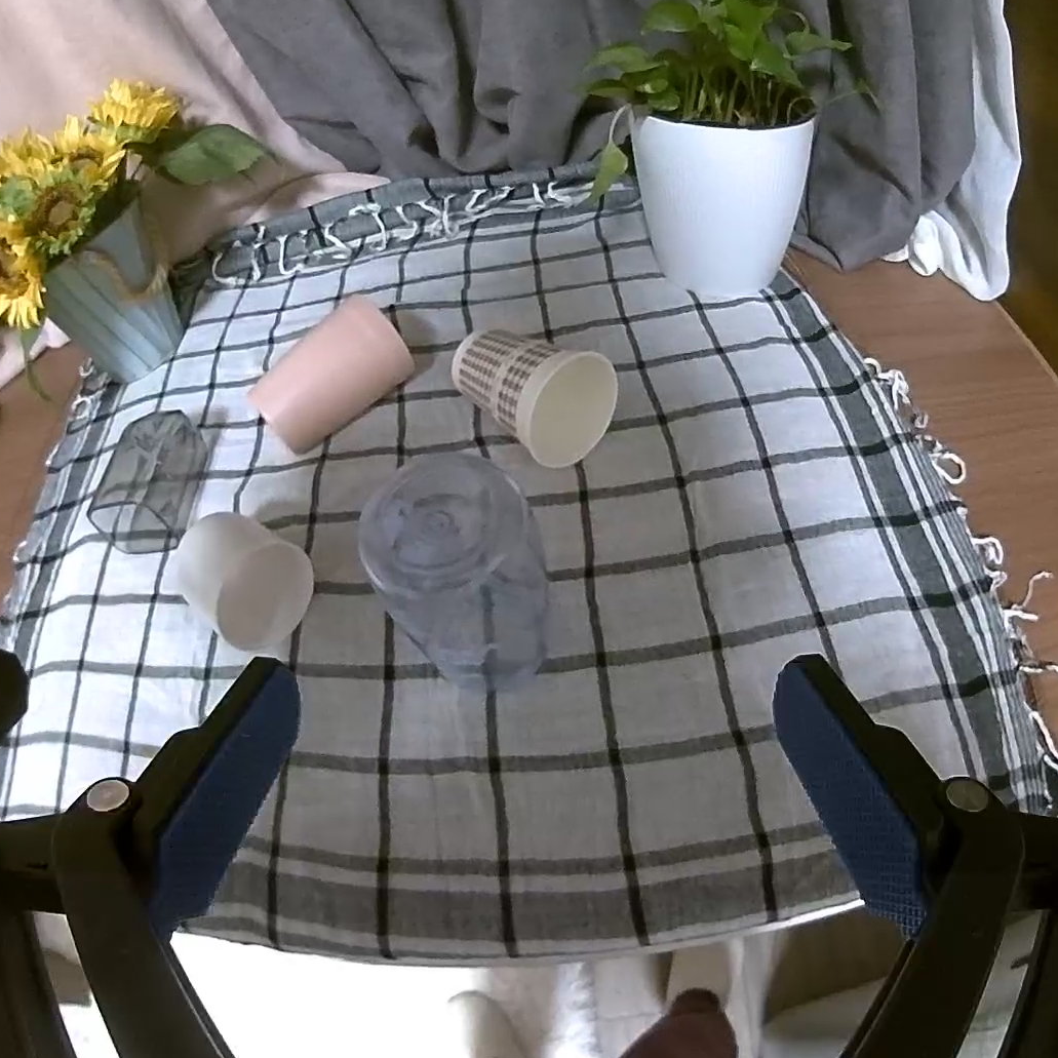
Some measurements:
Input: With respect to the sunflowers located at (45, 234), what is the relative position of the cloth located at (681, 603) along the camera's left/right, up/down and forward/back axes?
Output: Right by 44.9 cm, then down by 25.4 cm, then back by 1.0 cm
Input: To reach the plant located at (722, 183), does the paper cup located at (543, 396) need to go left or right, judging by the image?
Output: Right
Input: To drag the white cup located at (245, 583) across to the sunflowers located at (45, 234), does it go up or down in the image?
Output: Up
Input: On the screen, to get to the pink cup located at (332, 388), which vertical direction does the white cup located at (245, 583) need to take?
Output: Up
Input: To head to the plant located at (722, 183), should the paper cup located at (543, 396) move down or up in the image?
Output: Up
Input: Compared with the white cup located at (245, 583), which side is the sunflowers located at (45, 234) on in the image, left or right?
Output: Left
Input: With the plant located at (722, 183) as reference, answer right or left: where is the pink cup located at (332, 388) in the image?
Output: Left
